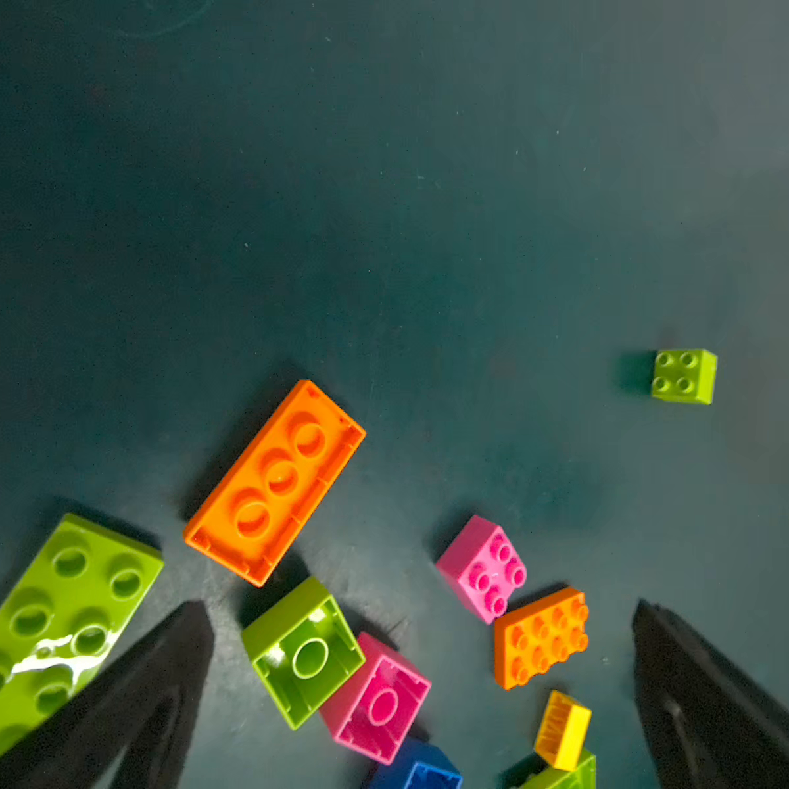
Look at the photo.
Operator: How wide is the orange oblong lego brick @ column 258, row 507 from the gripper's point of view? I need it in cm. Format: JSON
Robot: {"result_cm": 3}
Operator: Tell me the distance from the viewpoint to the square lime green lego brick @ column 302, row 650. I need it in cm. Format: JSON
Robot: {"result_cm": 16}
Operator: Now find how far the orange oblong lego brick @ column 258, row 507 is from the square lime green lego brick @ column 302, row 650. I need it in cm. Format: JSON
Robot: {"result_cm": 5}
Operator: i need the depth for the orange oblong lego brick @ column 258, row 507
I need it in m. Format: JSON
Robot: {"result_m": 0.15}
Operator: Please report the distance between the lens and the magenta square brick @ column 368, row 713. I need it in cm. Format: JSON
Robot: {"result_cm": 17}
